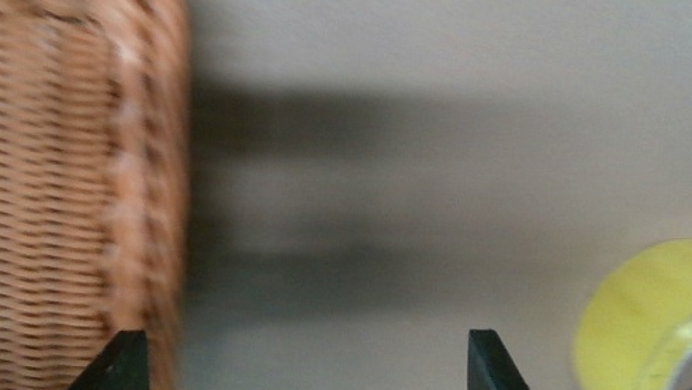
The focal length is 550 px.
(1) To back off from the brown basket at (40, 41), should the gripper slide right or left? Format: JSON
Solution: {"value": "right"}
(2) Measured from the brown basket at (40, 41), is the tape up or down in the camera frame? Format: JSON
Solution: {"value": "down"}
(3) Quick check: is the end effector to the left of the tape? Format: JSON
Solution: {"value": true}
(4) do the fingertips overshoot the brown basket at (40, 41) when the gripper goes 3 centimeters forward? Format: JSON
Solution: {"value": false}
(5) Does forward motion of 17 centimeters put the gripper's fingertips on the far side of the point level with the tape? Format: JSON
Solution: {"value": true}
